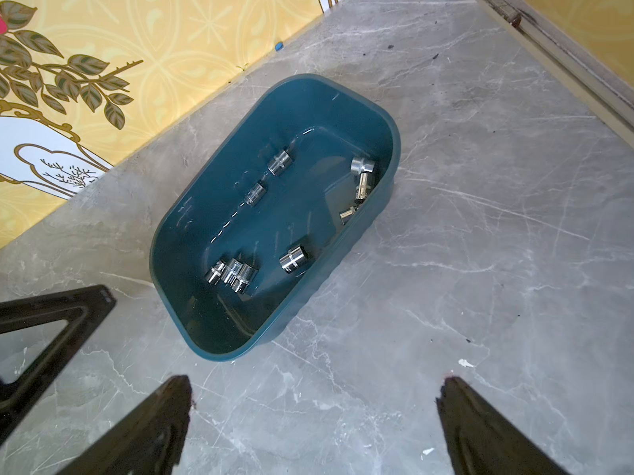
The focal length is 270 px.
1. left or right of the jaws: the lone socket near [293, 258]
left
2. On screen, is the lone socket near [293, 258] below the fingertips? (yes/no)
no
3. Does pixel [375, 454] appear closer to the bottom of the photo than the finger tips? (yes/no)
yes
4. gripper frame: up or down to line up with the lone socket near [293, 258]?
down
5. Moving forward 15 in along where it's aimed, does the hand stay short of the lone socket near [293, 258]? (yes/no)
no
